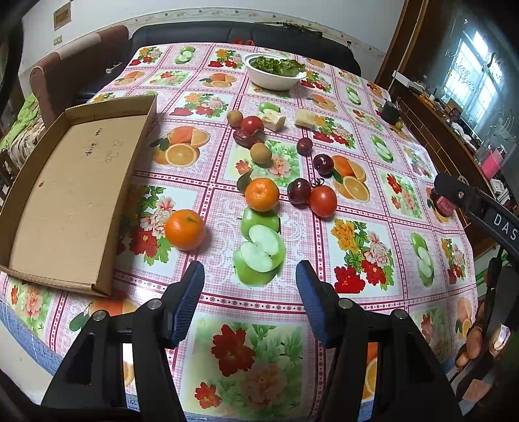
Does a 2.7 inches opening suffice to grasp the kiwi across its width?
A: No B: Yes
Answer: B
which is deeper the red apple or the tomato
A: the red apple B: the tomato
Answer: A
